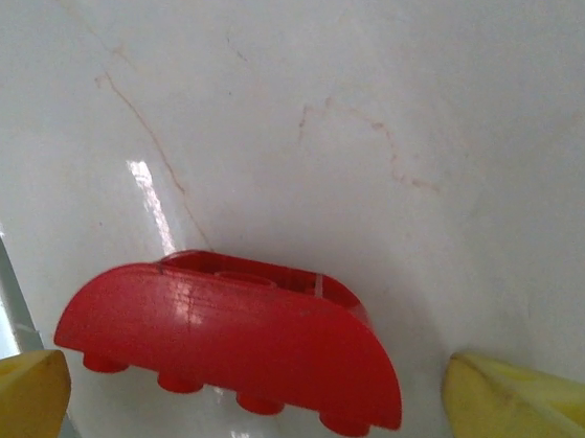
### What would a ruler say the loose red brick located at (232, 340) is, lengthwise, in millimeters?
56 mm

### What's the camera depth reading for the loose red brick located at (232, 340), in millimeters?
69 mm

